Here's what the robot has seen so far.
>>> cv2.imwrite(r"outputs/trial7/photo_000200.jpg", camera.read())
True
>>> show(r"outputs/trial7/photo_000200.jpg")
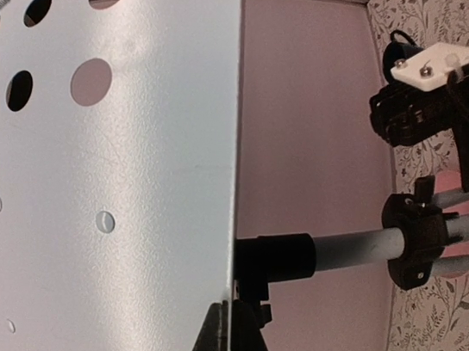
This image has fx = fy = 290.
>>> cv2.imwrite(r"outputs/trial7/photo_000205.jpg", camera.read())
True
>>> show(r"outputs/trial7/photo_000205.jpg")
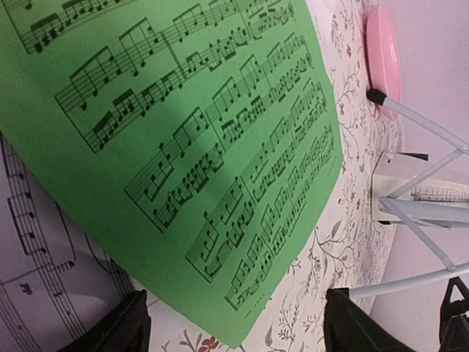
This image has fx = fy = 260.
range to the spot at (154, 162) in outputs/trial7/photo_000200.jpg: 9.7 cm
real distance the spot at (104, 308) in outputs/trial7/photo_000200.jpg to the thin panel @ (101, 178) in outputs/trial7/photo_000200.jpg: 5.2 cm
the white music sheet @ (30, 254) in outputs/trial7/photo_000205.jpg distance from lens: 6.6 cm
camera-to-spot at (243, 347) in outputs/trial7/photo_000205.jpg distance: 16.3 cm
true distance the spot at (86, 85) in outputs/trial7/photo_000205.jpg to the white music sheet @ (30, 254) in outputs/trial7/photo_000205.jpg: 5.9 cm
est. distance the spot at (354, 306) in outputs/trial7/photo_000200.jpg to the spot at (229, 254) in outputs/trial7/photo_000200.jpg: 70.0 cm
